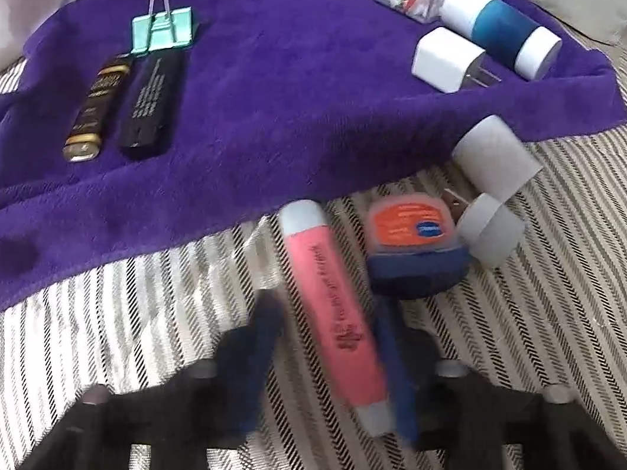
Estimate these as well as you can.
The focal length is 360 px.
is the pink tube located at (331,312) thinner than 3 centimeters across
Yes.

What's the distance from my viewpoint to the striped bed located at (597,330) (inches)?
About 4.6 inches.

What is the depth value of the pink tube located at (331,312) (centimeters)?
About 11.6 centimeters.

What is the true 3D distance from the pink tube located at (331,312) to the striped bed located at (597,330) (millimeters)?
About 117 millimeters.

